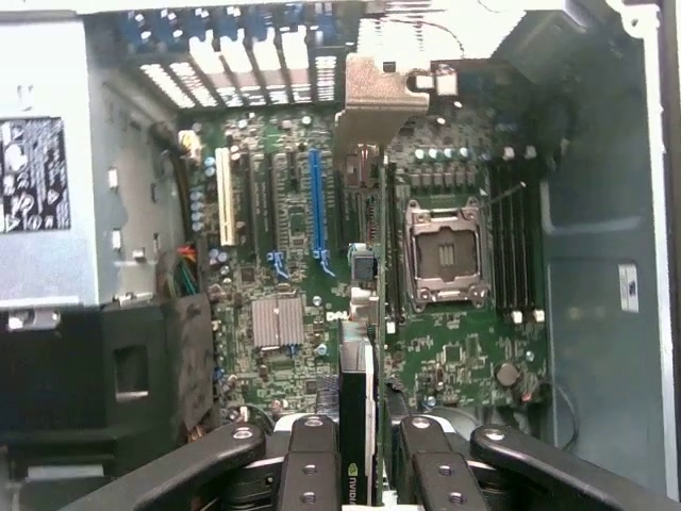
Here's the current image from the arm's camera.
Relative to the gpu at 359,395, how far back does the CPU socket at 446,257 sit (mm)? Just the number. 260
Need to know the nearer one: the surface at 176,148 or the small finned heatsink at 278,323. surface at 176,148
Please compute the straight-line distance between the CPU socket at 446,257 and the small finned heatsink at 278,323. Answer in mm. Just the number. 164
How far would I have to move to get from the gpu at 359,395 to the surface at 36,308 in a straight line (mm)? Just the number. 208
From where this photo was taken, how far away is the surface at 118,365 (mm)? Just the number. 245
